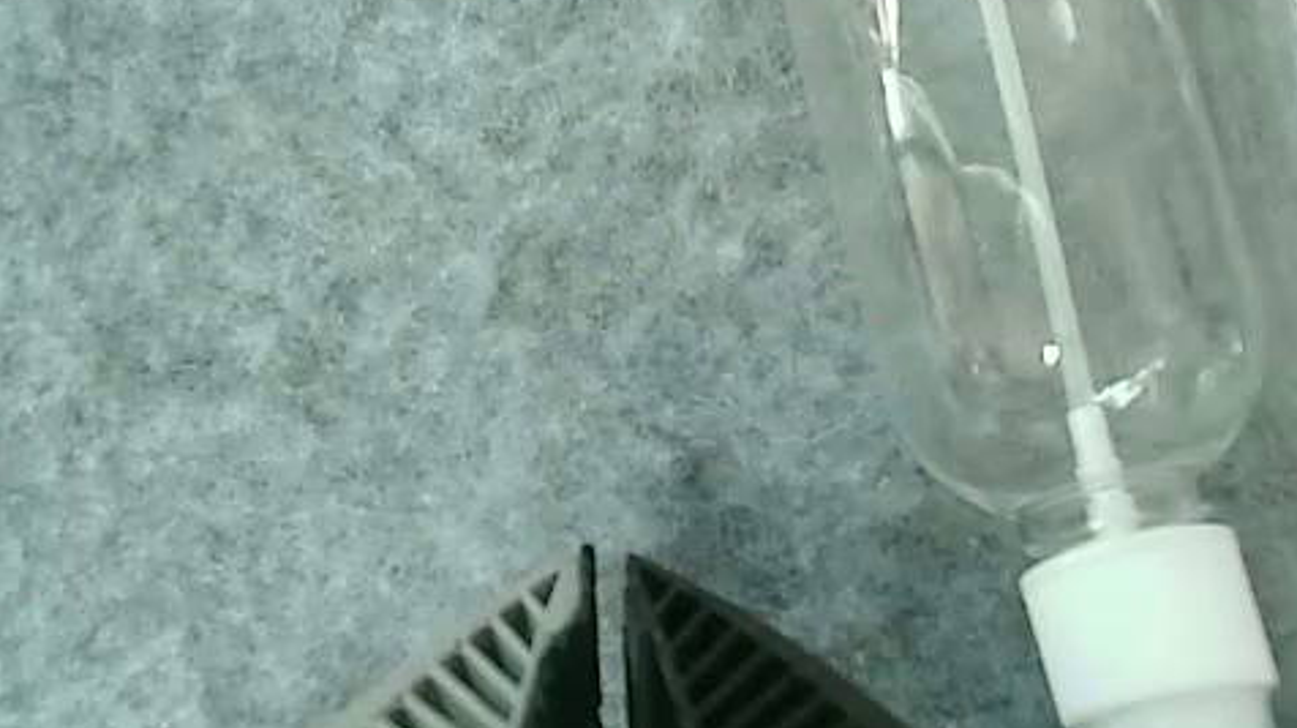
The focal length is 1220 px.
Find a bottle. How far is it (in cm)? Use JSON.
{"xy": [1031, 200], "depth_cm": 14.9}
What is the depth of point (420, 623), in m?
0.164
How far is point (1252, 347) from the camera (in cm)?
14.5
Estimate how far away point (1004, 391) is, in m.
0.150
